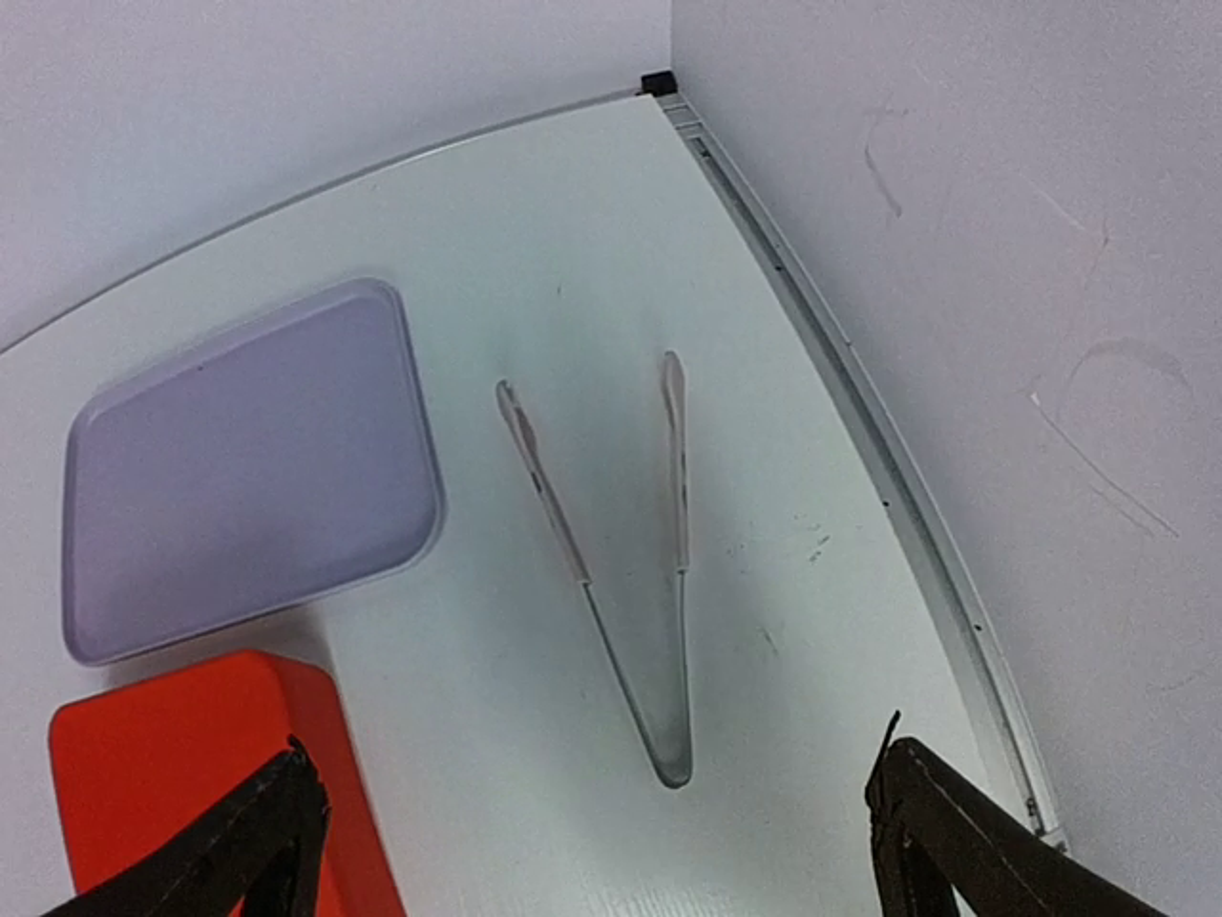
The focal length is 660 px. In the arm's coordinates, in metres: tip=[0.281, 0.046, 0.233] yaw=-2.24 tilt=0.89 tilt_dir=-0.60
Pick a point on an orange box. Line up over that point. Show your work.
Orange box: at (146, 753)
Spot straight below the gripper: (633, 756)
Error right in the picture: about -0.255 m
Error up in the picture: about -0.018 m
Picture right, in the arm's axes = (cos(yaw), sin(yaw)) = (cos(-2.24), sin(-2.24)) = (-0.620, -0.784)
Picture up, in the arm's axes = (-sin(yaw), cos(yaw)) = (0.784, -0.620)
Move = error right * picture right + error up * picture up = -0.255 * (-0.620, -0.784) + (-0.018) * (0.784, -0.620) = (0.144, 0.211) m
Target = tip + move = (0.281, 0.046) + (0.144, 0.211) = (0.425, 0.257) m
Length of the move = sqrt(0.144^2 + 0.211^2) = 0.255 m
Lined up before moving (within 0.02 m)? 0.255 >= 0.02, so no
